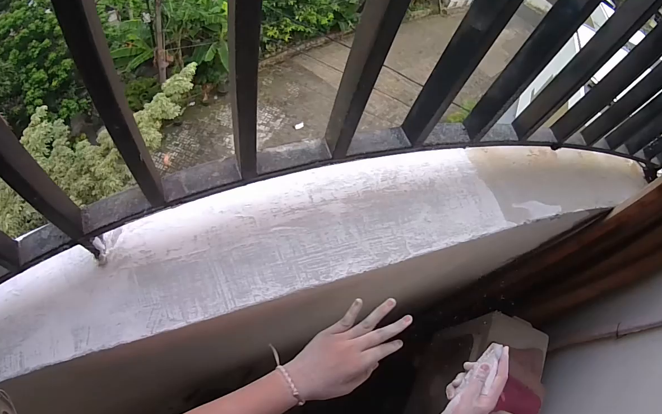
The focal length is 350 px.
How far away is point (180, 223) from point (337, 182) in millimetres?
231

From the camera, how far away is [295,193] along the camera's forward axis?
0.484 meters

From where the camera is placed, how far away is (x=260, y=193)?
1.565 ft

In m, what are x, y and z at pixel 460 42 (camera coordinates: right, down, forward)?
(0.132, -0.178, 0.317)

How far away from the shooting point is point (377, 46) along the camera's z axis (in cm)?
26.8

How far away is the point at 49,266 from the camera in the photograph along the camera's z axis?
378mm

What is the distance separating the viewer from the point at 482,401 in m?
0.405

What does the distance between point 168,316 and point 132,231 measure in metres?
0.134

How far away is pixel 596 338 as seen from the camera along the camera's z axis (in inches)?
30.44

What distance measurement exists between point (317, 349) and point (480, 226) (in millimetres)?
313

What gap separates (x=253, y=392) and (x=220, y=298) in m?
0.122

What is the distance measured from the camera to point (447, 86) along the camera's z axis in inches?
14.34

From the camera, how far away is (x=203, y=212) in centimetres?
44.7

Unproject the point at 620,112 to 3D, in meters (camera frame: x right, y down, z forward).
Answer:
(0.570, -0.214, 0.491)

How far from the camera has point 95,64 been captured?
0.178 metres

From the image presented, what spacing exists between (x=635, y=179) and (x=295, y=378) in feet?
3.452

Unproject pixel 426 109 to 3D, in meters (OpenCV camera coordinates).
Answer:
(0.118, -0.125, 0.412)
